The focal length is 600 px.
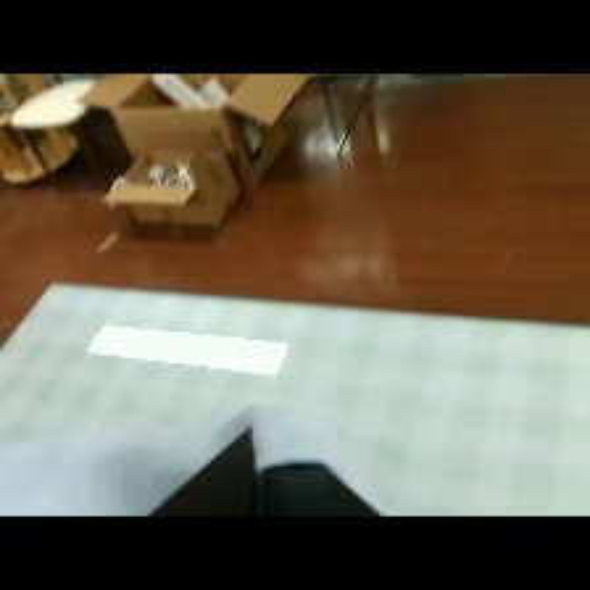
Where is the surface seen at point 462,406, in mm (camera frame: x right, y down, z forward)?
(240, 92, 704)

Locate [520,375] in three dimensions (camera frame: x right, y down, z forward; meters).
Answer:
(0.309, 0.056, 0.708)

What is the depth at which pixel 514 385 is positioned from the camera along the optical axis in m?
0.70

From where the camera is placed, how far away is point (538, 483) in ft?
2.04

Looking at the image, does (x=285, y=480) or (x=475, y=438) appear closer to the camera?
(x=285, y=480)

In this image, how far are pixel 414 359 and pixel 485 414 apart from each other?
11.4cm

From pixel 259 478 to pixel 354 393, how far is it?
0.59 m

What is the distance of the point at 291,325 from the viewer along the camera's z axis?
861 mm

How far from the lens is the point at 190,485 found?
146 millimetres

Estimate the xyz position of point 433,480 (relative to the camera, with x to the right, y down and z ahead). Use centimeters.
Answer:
(19.2, 16.6, 65.6)

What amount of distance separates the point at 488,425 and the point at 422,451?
0.260ft

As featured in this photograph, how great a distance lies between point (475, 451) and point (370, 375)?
0.525 ft

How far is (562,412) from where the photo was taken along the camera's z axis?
66.5 centimetres

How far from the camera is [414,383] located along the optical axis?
0.74 metres

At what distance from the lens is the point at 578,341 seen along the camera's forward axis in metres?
0.72

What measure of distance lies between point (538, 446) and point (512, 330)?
16.2 centimetres

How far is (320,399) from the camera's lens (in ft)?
2.51

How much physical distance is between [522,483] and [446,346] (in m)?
0.20

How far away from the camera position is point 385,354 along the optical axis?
2.564 feet

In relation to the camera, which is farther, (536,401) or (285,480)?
(536,401)

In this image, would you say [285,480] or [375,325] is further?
[375,325]
